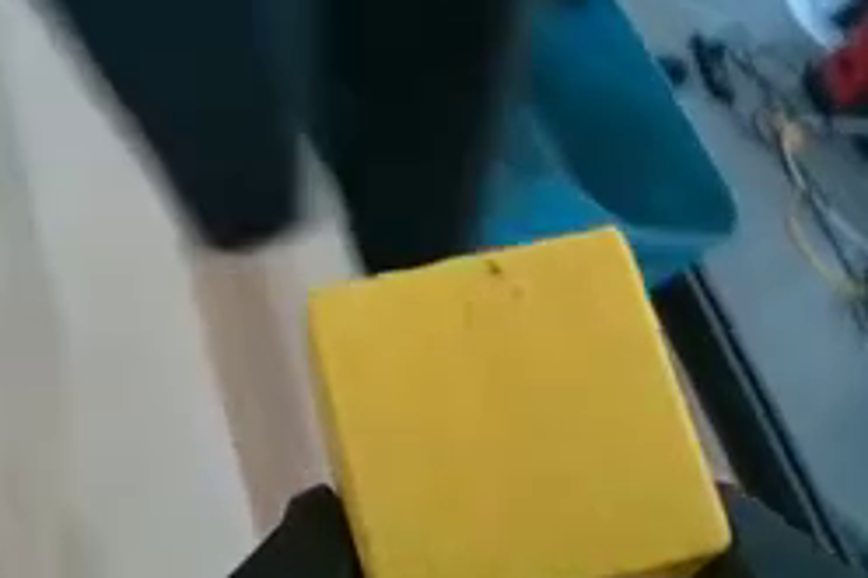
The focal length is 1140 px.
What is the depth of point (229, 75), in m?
0.112
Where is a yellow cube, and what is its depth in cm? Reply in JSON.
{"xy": [512, 425], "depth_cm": 9.3}
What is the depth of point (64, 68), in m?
0.347
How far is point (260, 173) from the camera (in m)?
0.113
